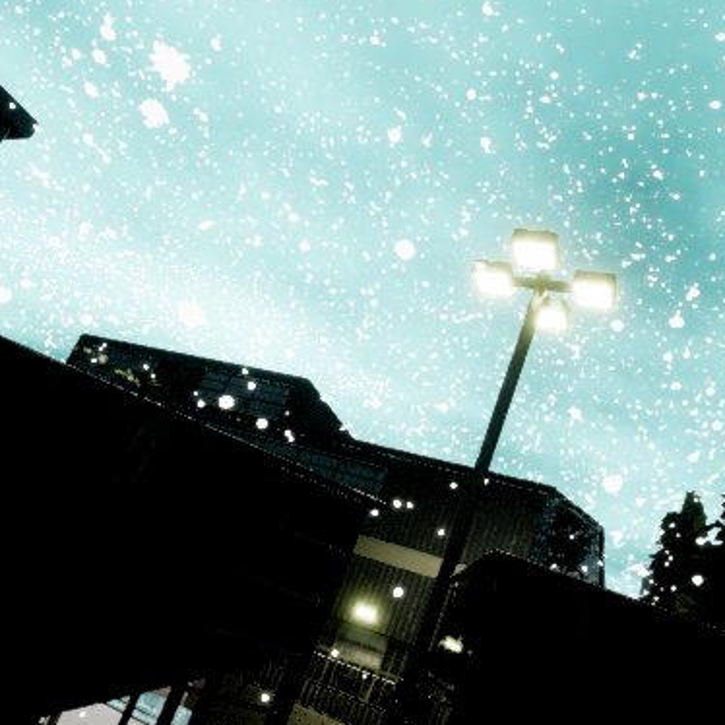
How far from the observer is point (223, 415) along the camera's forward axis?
1802cm

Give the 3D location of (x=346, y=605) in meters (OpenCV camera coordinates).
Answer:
(-0.40, 5.56, 13.85)

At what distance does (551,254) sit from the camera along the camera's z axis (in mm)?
9751

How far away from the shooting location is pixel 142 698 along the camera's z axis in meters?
15.8

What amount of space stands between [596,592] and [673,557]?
24.8 metres

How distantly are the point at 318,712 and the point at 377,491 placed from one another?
516 centimetres

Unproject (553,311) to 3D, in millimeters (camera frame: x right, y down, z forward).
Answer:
(3442, -948, 11044)

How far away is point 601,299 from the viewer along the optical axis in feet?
33.4

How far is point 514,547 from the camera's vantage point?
13.0 m

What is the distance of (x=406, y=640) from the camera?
12.9 metres

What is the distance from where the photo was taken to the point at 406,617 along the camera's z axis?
13.2 meters

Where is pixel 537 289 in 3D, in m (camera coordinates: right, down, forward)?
(3.00, -1.26, 10.55)

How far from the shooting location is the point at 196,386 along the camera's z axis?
2351 cm

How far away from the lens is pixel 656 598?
22.9 meters
